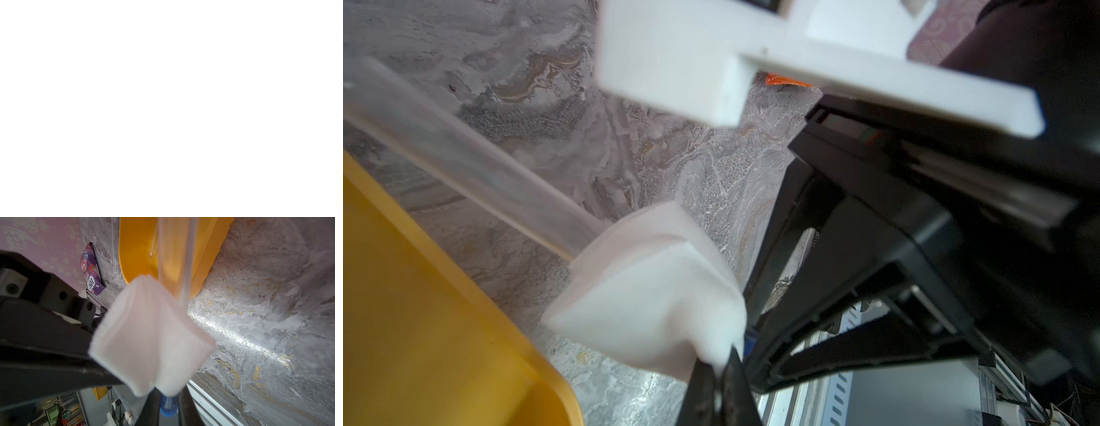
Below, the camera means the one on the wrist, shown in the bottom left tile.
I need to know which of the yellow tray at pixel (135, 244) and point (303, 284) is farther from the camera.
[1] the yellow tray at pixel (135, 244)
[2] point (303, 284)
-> 1
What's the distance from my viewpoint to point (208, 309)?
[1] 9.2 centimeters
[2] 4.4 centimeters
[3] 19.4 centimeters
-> 3
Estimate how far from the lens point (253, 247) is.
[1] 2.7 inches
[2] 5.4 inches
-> 2
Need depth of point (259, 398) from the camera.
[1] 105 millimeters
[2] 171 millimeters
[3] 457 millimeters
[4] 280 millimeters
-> 2
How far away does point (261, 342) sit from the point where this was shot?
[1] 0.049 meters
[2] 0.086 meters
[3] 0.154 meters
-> 3
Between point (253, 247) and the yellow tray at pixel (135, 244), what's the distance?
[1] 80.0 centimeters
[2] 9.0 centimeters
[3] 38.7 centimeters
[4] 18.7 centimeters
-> 4
